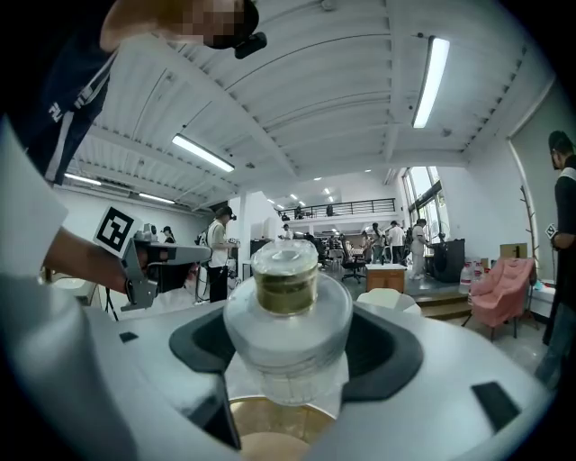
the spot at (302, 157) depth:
8.4 feet
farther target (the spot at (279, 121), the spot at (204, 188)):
The spot at (204, 188)
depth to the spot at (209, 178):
9.8 feet
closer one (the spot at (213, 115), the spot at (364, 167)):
The spot at (213, 115)
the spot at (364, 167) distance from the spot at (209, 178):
11.6 feet
